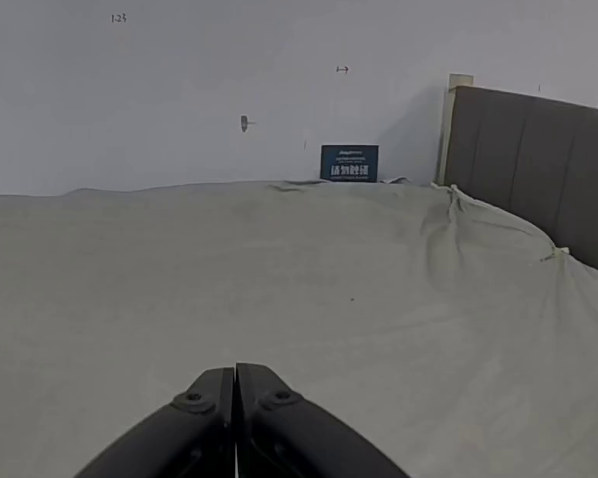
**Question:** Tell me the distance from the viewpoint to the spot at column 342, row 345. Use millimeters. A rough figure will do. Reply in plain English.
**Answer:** I'd say 550 millimeters.

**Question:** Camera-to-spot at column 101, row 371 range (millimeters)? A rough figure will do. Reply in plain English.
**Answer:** Looks like 457 millimeters.

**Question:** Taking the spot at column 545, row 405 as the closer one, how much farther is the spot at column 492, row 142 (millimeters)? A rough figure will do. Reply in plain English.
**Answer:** 554 millimeters behind.

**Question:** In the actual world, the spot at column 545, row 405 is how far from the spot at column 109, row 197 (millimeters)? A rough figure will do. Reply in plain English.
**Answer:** Somewhere around 987 millimeters.

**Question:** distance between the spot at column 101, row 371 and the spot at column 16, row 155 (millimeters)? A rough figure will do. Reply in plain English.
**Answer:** Best guess: 880 millimeters.

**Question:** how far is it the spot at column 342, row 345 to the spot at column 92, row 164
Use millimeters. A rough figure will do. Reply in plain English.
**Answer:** Just about 885 millimeters.

